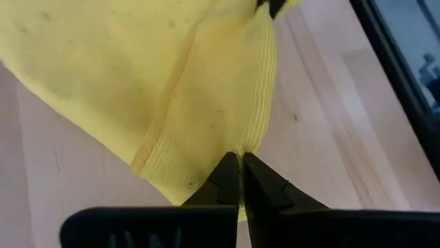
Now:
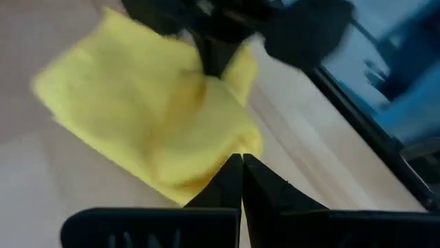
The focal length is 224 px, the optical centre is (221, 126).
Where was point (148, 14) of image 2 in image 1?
moved
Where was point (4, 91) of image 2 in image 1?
out of view
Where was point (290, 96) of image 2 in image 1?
[337, 39]
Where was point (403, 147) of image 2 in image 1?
out of view
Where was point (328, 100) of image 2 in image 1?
[378, 55]
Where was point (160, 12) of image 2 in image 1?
moved
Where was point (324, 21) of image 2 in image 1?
out of view
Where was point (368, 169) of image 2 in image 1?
[398, 135]
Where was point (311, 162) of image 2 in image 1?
[339, 110]
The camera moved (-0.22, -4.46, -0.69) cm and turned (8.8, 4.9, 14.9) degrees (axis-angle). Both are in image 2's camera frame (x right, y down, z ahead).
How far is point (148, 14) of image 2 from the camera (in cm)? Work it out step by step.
Match in image 1: it moved, so can't triangulate
Depth ~ 12.4 cm
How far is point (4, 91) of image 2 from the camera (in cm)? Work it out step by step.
Match in image 1: out of view, so can't triangulate
Depth ~ 20.6 cm
